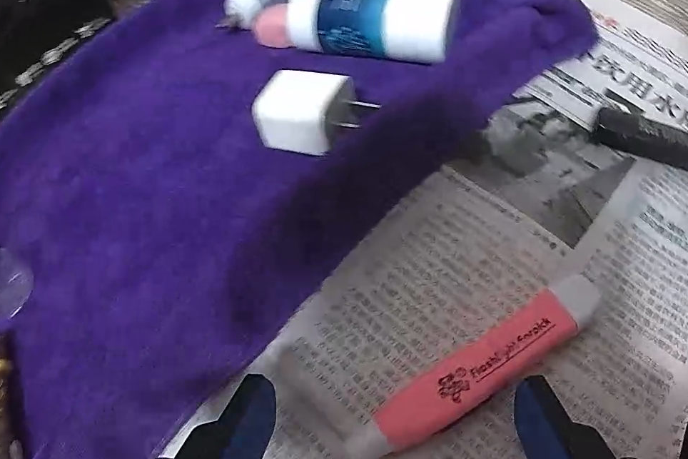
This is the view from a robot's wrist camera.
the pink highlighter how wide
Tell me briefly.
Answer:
It measures about 1.7 centimetres.
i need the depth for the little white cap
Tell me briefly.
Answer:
20.8 centimetres or so.
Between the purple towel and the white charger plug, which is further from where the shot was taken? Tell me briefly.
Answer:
The purple towel is the more distant one.
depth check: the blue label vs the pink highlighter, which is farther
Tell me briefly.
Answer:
Looks like the blue label.
